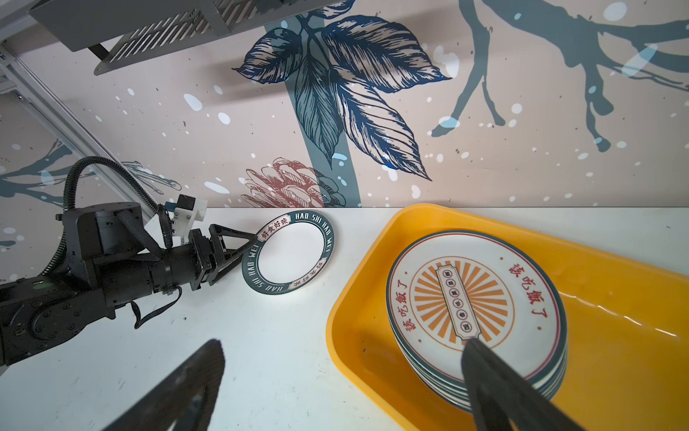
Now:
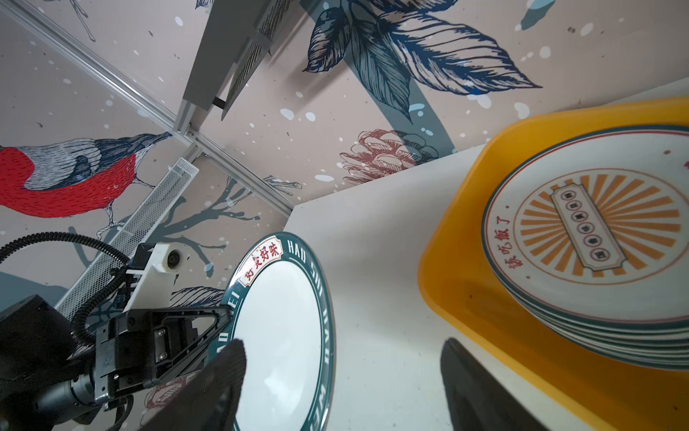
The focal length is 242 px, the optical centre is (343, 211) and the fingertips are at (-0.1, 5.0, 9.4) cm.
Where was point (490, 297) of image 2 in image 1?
[382, 353]
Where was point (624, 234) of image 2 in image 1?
[479, 313]
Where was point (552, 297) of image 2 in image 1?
[436, 361]
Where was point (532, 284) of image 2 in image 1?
[422, 347]
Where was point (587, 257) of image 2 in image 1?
[459, 328]
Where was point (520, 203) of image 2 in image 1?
[415, 272]
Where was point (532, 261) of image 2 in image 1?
[422, 325]
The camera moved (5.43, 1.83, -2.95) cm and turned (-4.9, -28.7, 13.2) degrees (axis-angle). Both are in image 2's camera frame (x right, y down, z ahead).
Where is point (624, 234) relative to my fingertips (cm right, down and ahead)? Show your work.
In image 1: (479, 313)
Lens distortion: small
Corrected for the turn = (479, 313) rotated by (4.9, 28.7, -13.2) degrees = (756, 274)
Disparity in x = 756 - 624 = 132 px
Pixels from centre = 756 - 343 = 413 px
Depth = (focal length · move right - pixels from centre · move ahead) / disparity = (242 · 5.43 - 413 · (-2.95)) / 132 = (1314.06 - (-1218.35)) / 132 = 2532.41 / 132 = 19.2 cm
Right of the camera ≈ 22.4 cm
Down from the camera ≈ 1.7 cm
From the fingertips = (right, down, depth) - fingertips = (22.4, 1.7, 19.2) - (-0.1, 5.0, 9.4) = (22.5, -3.3, 9.8) cm
Would the fingertips close on that exact spot? no
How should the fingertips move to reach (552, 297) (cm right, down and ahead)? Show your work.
In image 1: (436, 361)
Lens distortion: small
Corrected for the turn = (436, 361) rotated by (4.9, 28.7, -13.2) degrees = (667, 345)
Disparity in x = 667 - 552 = 115 px
Pixels from centre = 667 - 343 = 324 px
Depth = (focal length · move right - pixels from centre · move ahead) / disparity = (242 · 5.43 - 324 · (-2.95)) / 115 = (1314.06 - (-955.8)) / 115 = 2269.86 / 115 = 19.7 cm
Right of the camera ≈ 17.1 cm
Down from the camera ≈ 6.6 cm
From the fingertips = (right, down, depth) - fingertips = (17.1, 6.6, 19.7) - (-0.1, 5.0, 9.4) = (17.2, 1.6, 10.3) cm
Would the fingertips close on that exact spot? no
